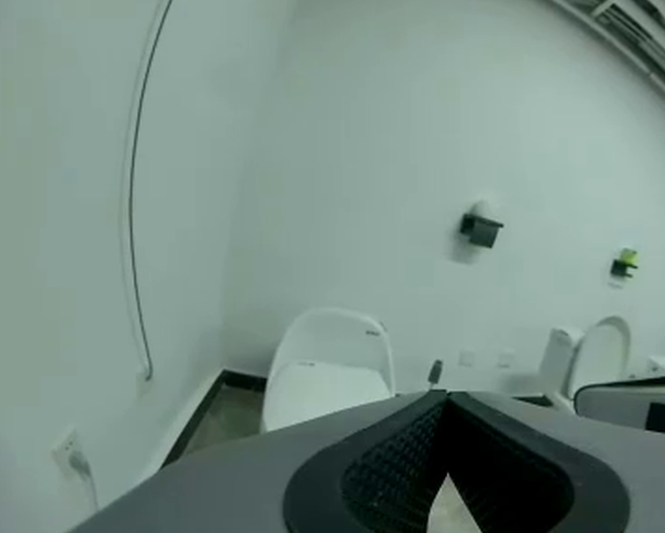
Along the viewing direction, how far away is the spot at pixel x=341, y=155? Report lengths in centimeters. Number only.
117.1
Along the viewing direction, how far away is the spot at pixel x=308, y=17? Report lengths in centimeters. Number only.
104.4
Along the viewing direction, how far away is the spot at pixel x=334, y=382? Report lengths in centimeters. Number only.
91.8
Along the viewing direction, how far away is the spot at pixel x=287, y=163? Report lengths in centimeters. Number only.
120.1
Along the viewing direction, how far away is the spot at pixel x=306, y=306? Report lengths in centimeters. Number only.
134.0
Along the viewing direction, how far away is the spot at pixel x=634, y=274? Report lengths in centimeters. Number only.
108.6
